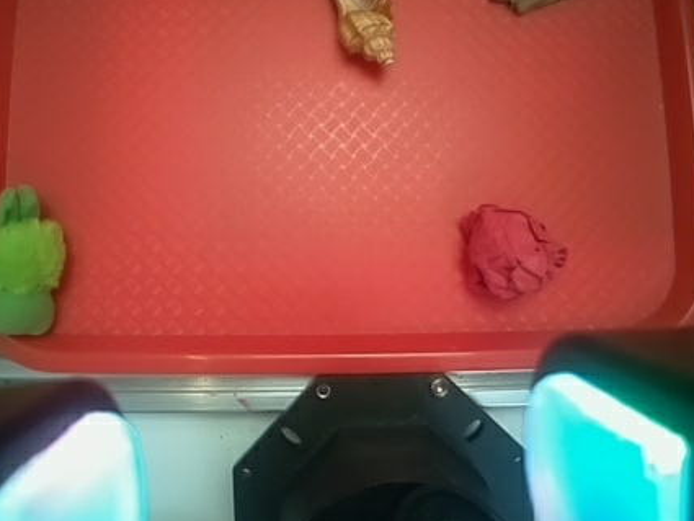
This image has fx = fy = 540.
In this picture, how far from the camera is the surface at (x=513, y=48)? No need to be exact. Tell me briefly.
Roughly 29 cm.
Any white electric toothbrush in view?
No.
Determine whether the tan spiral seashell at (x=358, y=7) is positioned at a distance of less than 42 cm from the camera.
Yes.
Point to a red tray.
(x=332, y=337)
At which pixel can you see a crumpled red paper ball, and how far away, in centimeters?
(x=510, y=252), 27 cm
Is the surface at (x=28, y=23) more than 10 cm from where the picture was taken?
Yes.
